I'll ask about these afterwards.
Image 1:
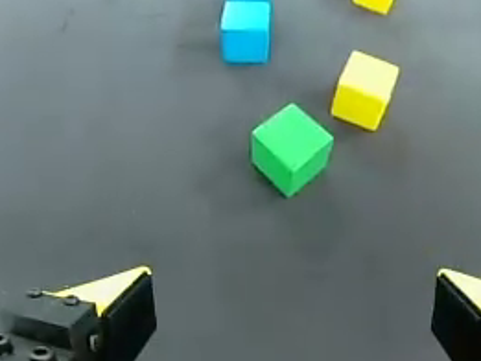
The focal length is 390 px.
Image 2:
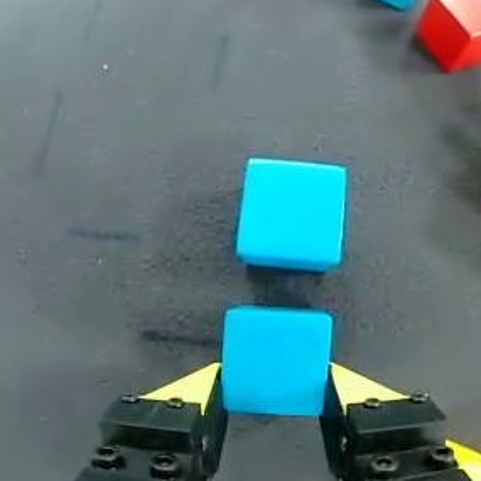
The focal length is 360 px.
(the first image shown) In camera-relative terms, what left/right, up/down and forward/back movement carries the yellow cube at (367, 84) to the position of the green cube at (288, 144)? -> 1.8 inches left, 1.3 inches down, 1.0 inches back.
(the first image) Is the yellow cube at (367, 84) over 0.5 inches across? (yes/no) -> Yes.
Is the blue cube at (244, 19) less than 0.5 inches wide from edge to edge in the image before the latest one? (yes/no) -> No.
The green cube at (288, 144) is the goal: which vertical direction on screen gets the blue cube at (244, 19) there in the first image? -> Down.
